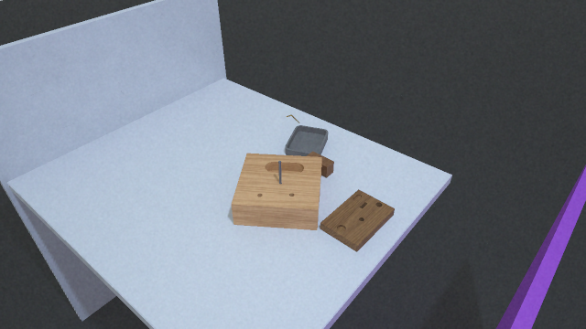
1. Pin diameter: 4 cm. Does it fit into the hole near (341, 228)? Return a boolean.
False
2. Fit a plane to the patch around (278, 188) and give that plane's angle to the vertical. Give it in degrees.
90
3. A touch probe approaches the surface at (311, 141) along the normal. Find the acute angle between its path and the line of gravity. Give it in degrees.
0
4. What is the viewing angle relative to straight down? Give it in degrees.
52
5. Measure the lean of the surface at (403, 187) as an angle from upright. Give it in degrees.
90
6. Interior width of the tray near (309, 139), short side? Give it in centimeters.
9
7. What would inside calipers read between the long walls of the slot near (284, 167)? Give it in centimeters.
4
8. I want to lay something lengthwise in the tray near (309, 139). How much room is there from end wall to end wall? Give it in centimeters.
11
